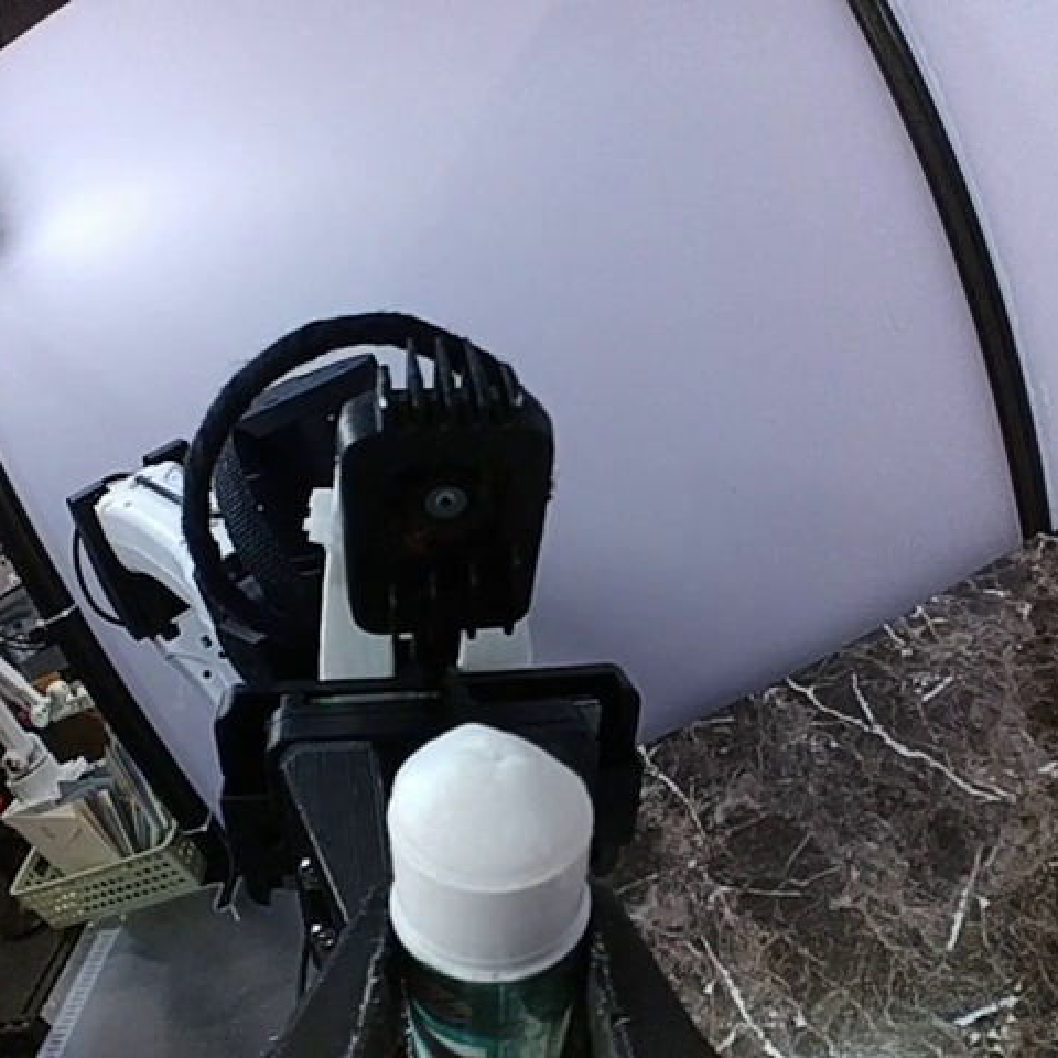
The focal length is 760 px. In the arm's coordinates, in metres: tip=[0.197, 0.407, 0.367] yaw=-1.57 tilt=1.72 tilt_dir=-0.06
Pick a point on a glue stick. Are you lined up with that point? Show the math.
Glue stick: at (490, 814)
Where the gripper would land if lowered vertically: below the image
Error right in the image ≈ 0.013 m
Error up in the image ≈ -0.016 m, after correcting for the viewing angle (in raw pixels, the point is above the landing spot)
Image right, in the arm's axes = (cos(yaw), sin(yaw)) = (cos(-1.57), sin(-1.57)) = (0.001, -1.000)
Image up, in the arm's axes = (-sin(yaw), cos(yaw)) = (1.000, 0.001)
Move = error right × image right + error up × image up = 0.013 × (0.001, -1.000) + (-0.016) × (1.000, 0.001) = (-0.016, -0.013) m
Target = tip + move = (0.197, 0.407) + (-0.016, -0.013) = (0.181, 0.394) m
Distance to move = √((-0.016)² + (-0.013)²) = 0.021 m
Lined up (within 0.02 m)? 0.021 ≥ 0.02, so no
